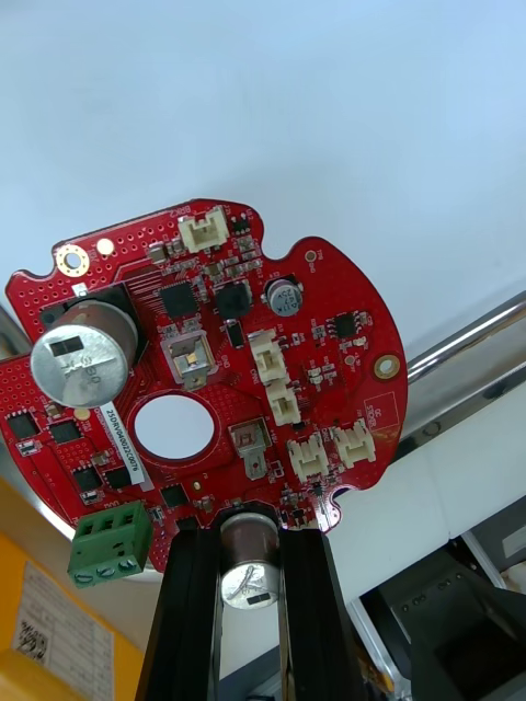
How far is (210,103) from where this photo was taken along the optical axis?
146 millimetres

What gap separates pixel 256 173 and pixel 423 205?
77 mm

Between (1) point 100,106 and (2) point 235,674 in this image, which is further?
(2) point 235,674

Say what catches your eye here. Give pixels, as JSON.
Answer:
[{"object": "round red circuit board", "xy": [220, 372]}]

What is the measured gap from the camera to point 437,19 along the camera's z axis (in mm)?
157

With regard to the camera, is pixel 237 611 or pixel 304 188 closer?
pixel 304 188

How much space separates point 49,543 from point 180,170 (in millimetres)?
179

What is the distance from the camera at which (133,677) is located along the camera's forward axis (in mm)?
230

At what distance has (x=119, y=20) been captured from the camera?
13.0 centimetres

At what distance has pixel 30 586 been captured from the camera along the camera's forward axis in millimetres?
190

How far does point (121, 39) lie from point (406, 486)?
26.3 cm

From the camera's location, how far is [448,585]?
50.9 centimetres

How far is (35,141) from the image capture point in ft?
0.444

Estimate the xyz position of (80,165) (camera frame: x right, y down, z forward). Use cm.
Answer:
(-5.7, -5.8, 14.2)

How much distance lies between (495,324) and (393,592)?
0.440 metres

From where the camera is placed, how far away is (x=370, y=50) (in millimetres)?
154

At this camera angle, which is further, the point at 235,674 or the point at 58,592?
the point at 235,674

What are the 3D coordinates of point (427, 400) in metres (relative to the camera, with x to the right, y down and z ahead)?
(0.085, 0.029, 0.207)
